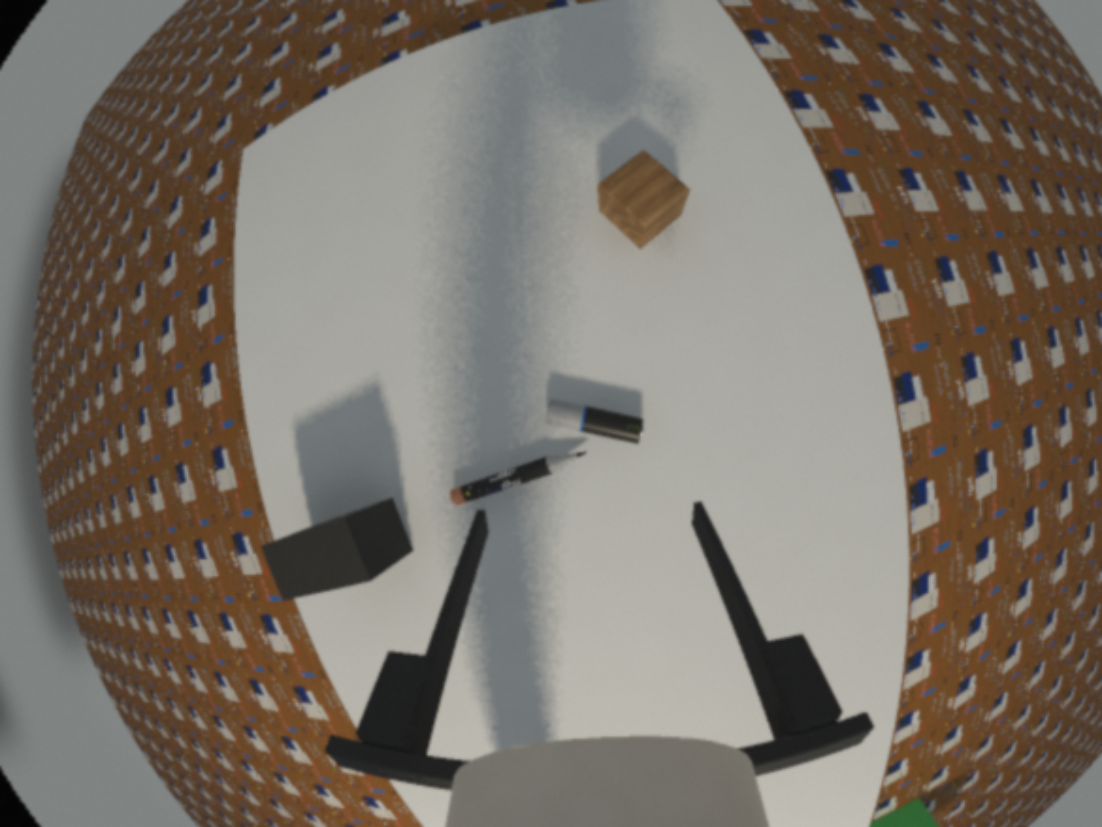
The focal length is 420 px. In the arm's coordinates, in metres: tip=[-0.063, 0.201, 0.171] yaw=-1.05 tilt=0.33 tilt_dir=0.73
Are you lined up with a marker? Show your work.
Marker: pixel (511, 477)
Going straight down, the gripper lands at: (599, 473)
Gap right in the image ≈ -0.061 m
Gap up in the image ≈ 0.000 m
Image right, in the arm's axes = (cos(yaw), sin(yaw)) = (cos(-1.05), sin(-1.05)) = (0.498, -0.867)
Image up, in the arm's axes = (-sin(yaw), cos(yaw)) = (0.867, 0.498)
Move = gap right · image right + gap up · image up = -0.061 · (0.498, -0.867) + 0.000 · (0.867, 0.498) = (-0.030, 0.053) m
Goal = tip + move = (-0.063, 0.201) + (-0.030, 0.053) = (-0.093, 0.254) m
Distance to move = √((-0.030)² + 0.053²) = 0.061 m
Lined up (within 0.02 m)? 0.061 ≥ 0.02, so no
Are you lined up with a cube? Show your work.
Cube: pixel (641, 198)
Going straight down, the gripper lands at: (599, 473)
Gap right in the image ≈ 0.036 m
Gap up in the image ≈ 0.181 m
Image right, in the arm's axes = (cos(yaw), sin(yaw)) = (cos(-1.05), sin(-1.05)) = (0.498, -0.867)
Image up, in the arm's axes = (-sin(yaw), cos(yaw)) = (0.867, 0.498)
Move = gap right · image right + gap up · image up = 0.036 · (0.498, -0.867) + 0.181 · (0.867, 0.498) = (0.175, 0.059) m
Goal = tip + move = (-0.063, 0.201) + (0.175, 0.059) = (0.112, 0.260) m
Distance to move = √(0.175² + 0.059²) = 0.185 m
Lined up (within 0.02 m)? 0.185 ≥ 0.02, so no
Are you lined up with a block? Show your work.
Block: pixel (338, 551)
Going straight down, the gripper lands at: (599, 473)
Gap right in the image ≈ -0.175 m
Gap up in the image ≈ -0.042 m
Image right, in the arm's axes = (cos(yaw), sin(yaw)) = (cos(-1.05), sin(-1.05)) = (0.498, -0.867)
Image up, in the arm's axes = (-sin(yaw), cos(yaw)) = (0.867, 0.498)
Move = gap right · image right + gap up · image up = -0.175 · (0.498, -0.867) + (-0.042) · (0.867, 0.498) = (-0.124, 0.131) m
Goal = tip + move = (-0.063, 0.201) + (-0.124, 0.131) = (-0.187, 0.332) m
Distance to move = √((-0.124)² + 0.131²) = 0.180 m
Lined up (within 0.02 m)? 0.180 ≥ 0.02, so no
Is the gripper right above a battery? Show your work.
Battery: pixel (594, 421)
Going straight down, the gripper lands at: (599, 473)
Gap right in the image ≈ -0.001 m
Gap up in the image ≈ 0.038 m
Image right, in the arm's axes = (cos(yaw), sin(yaw)) = (cos(-1.05), sin(-1.05)) = (0.498, -0.867)
Image up, in the arm's axes = (-sin(yaw), cos(yaw)) = (0.867, 0.498)
Move = gap right · image right + gap up · image up = -0.001 · (0.498, -0.867) + 0.038 · (0.867, 0.498) = (0.032, 0.020) m
Goal = tip + move = (-0.063, 0.201) + (0.032, 0.020) = (-0.031, 0.221) m
Distance to move = √(0.032² + 0.020²) = 0.038 m
Lined up (within 0.02 m)? 0.038 ≥ 0.02, so no
